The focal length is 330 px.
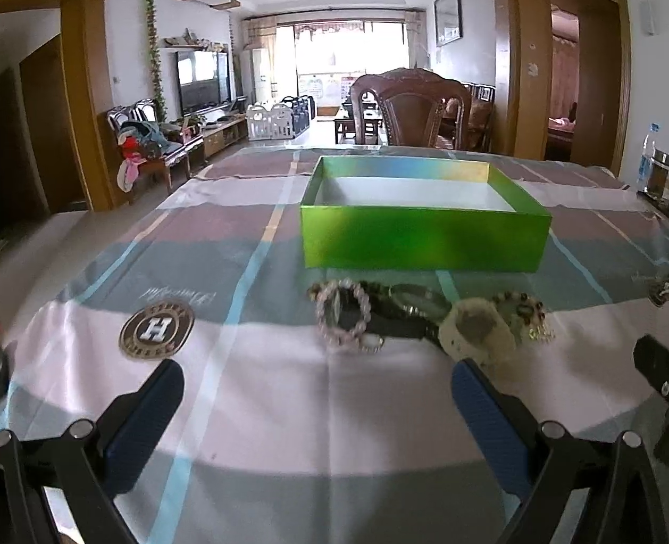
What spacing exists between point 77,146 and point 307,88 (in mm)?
4232

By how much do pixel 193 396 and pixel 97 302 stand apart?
0.645 feet

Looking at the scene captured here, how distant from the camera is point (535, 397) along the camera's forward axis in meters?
0.202

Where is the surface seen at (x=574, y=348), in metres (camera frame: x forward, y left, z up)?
(0.236, -0.223, -0.071)

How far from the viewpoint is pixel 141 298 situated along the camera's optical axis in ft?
1.015

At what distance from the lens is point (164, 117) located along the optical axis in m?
3.232

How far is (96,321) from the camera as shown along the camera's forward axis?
0.907ft

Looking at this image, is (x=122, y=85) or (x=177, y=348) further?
(x=122, y=85)

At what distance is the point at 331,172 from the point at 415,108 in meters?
0.768

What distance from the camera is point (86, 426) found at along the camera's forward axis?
0.059m

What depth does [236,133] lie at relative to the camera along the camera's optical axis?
14.612ft

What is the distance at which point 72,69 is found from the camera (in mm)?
1831

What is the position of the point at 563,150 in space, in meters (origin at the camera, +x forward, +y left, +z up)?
(2.909, -2.683, 1.381)

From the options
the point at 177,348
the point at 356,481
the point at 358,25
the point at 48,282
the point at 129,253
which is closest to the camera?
the point at 356,481

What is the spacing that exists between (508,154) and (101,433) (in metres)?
2.632

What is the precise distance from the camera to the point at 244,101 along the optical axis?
5102mm

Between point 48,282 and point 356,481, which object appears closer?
point 356,481

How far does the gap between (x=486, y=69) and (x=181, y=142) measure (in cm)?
316.3

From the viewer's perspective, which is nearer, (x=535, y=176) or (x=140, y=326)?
(x=140, y=326)

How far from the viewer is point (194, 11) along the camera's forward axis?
10.660 ft

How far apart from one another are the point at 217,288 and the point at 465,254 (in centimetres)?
26.2

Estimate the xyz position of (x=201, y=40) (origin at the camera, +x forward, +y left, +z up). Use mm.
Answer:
(3592, 1882, 3383)

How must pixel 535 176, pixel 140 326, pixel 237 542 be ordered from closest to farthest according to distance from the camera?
pixel 237 542 → pixel 140 326 → pixel 535 176
